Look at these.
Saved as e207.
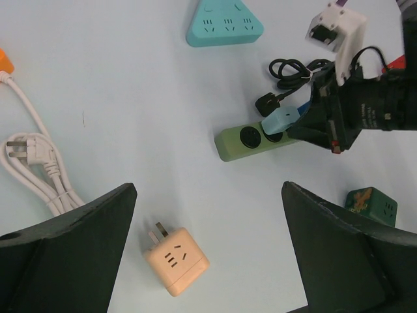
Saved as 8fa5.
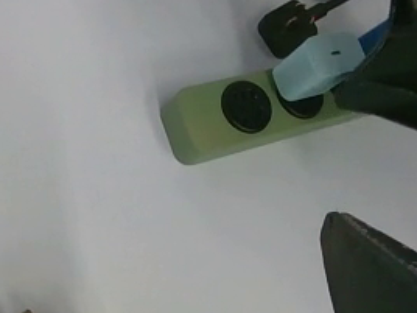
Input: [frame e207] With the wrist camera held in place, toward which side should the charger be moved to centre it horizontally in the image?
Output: Left.
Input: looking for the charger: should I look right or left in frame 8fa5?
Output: Right.
